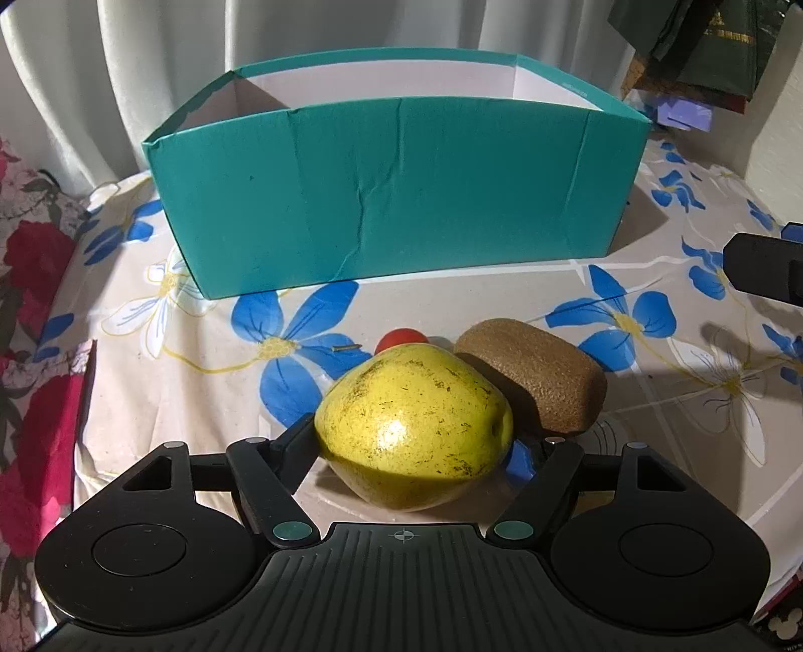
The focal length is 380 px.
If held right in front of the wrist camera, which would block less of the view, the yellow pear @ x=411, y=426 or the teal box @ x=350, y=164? the yellow pear
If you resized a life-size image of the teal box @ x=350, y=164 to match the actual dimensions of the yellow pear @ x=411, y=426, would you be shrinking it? yes
